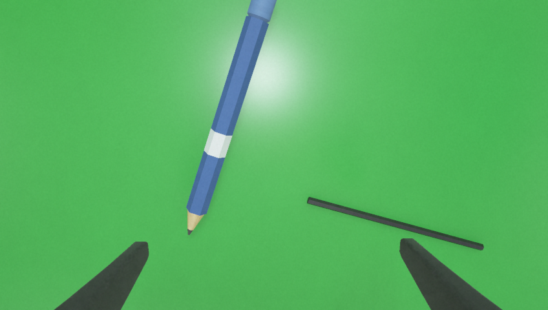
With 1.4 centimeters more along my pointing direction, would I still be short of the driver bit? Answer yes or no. yes
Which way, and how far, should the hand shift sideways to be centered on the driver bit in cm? right 5.1 centimeters
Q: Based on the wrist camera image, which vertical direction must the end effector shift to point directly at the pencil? up
